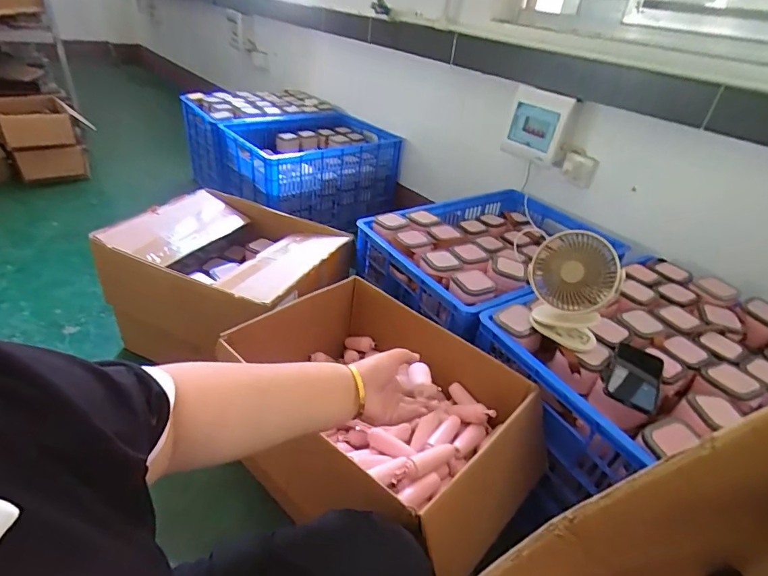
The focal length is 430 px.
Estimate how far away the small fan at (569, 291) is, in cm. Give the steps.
Opposite edges: (576, 230), (576, 352)
Physical span ≈ 23.3 cm
Span in pixels = 352 − 230 = 122 px
Depth = focal length × physical span / span in pixels = 430 × 23.3 / 122 = 82.1 cm
